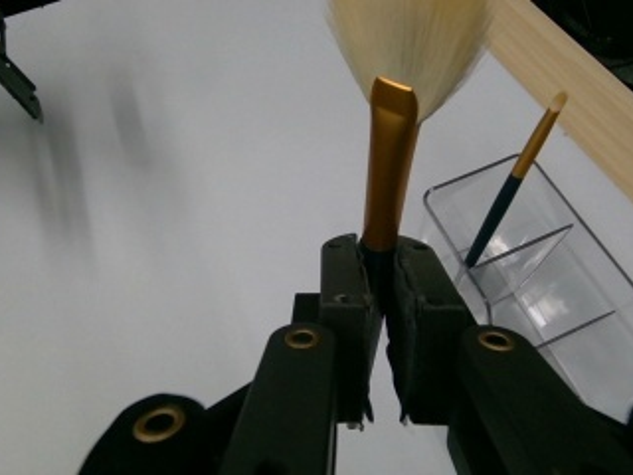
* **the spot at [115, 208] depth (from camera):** 34.4 centimetres
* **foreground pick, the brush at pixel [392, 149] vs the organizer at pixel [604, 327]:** the brush
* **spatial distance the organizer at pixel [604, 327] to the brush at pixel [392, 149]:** 26.1 centimetres
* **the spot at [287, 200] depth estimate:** 32.8 centimetres
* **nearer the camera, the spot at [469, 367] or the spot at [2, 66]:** the spot at [469, 367]
